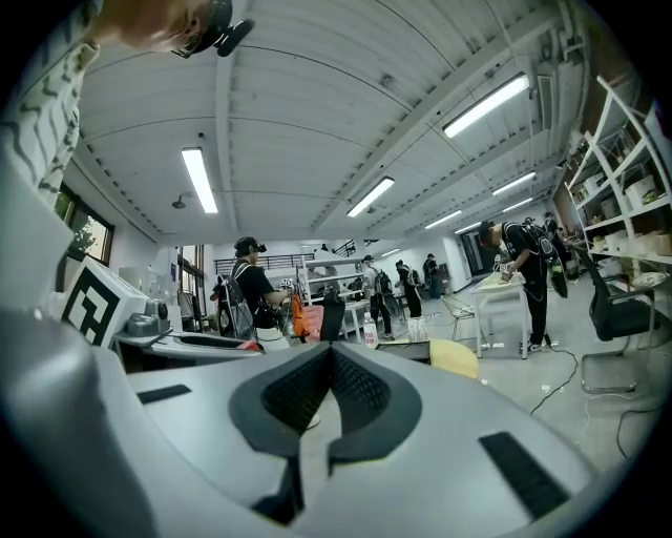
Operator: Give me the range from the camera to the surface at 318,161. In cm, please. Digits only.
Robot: 201.3
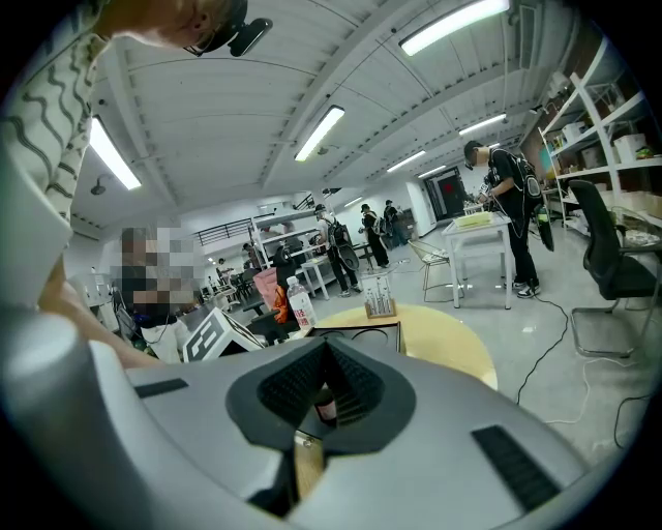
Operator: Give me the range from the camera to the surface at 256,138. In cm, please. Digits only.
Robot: 184.7
